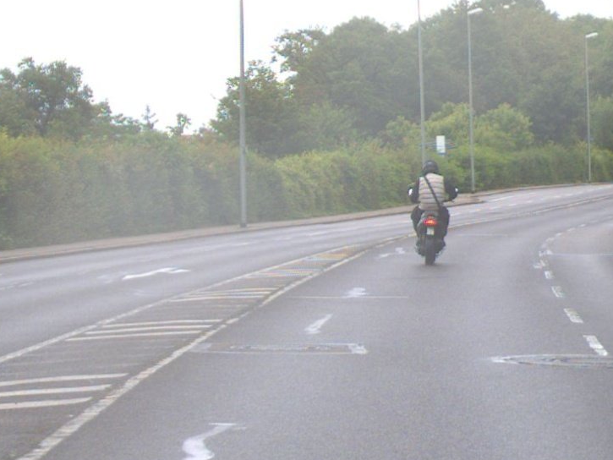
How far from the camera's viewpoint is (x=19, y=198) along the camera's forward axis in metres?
61.8

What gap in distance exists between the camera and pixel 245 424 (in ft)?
50.1

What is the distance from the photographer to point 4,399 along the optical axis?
1664cm

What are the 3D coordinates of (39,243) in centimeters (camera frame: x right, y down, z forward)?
(-519, 26, 5643)

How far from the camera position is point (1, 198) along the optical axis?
60.9 m

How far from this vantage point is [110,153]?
74202mm

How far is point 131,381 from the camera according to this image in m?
17.9

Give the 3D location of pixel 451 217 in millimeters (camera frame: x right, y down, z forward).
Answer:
(2260, -185, 44886)

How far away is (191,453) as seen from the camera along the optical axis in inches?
541

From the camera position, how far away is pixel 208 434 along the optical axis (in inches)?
581

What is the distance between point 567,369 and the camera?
19.1 m

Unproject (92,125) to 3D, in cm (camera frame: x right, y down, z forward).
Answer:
(-524, -254, 7128)
